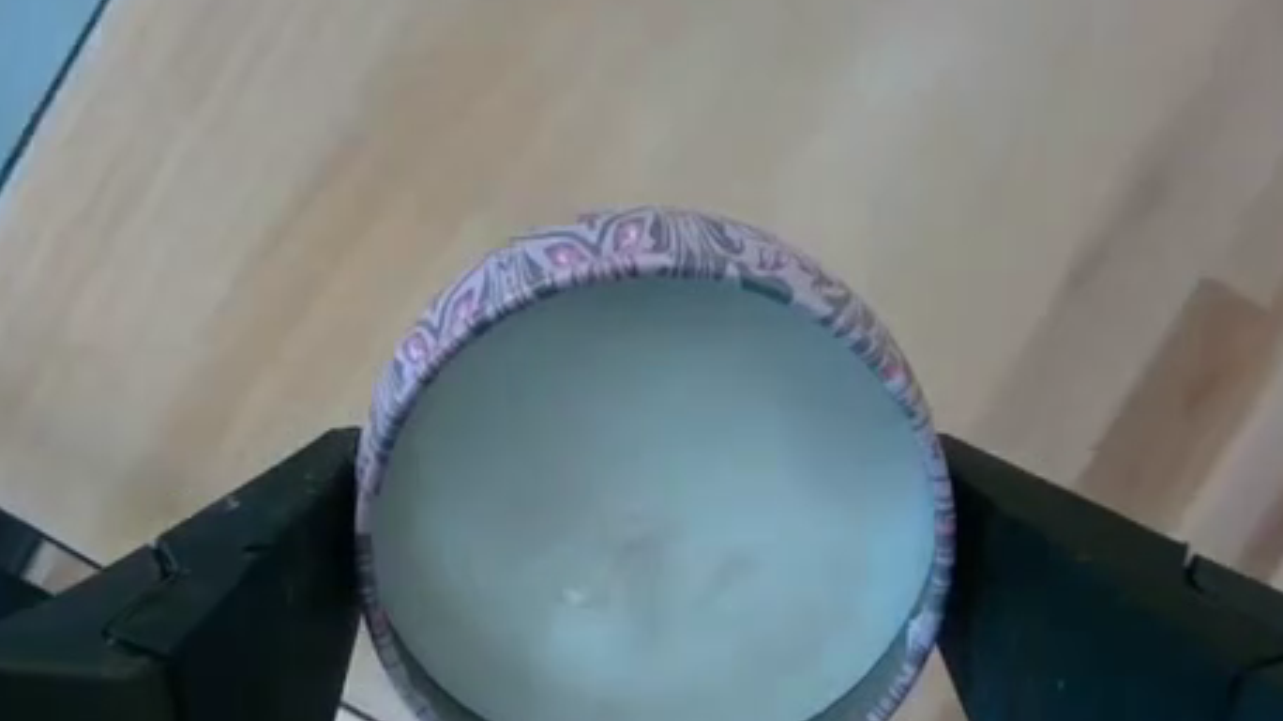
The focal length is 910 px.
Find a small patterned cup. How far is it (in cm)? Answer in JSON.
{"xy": [654, 491], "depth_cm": 9.3}
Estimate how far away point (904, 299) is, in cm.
33.7
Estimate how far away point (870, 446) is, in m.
0.088
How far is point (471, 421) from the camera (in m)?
0.090
